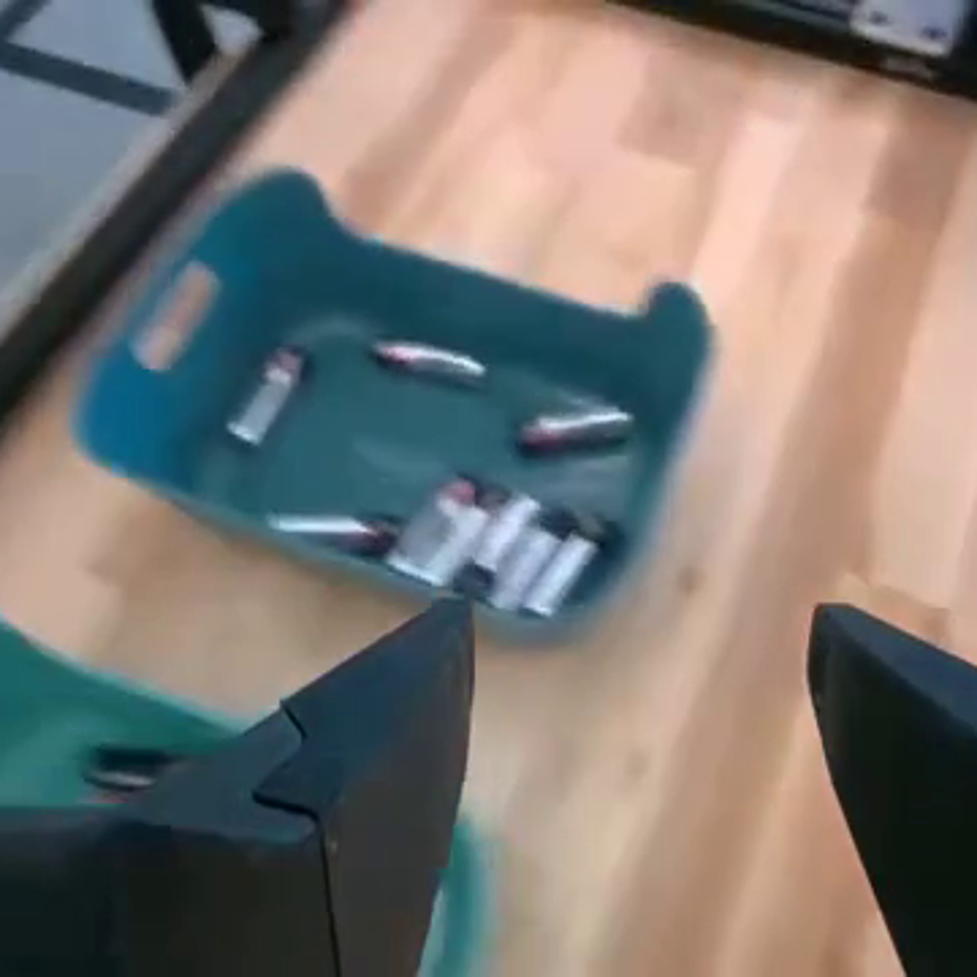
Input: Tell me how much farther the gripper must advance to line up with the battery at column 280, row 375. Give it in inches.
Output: around 10.9 inches
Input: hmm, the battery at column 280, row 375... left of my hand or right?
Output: left
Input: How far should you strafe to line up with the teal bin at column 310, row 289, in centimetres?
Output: left: 12.4 centimetres
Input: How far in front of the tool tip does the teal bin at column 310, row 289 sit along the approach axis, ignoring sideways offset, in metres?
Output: around 0.296 metres
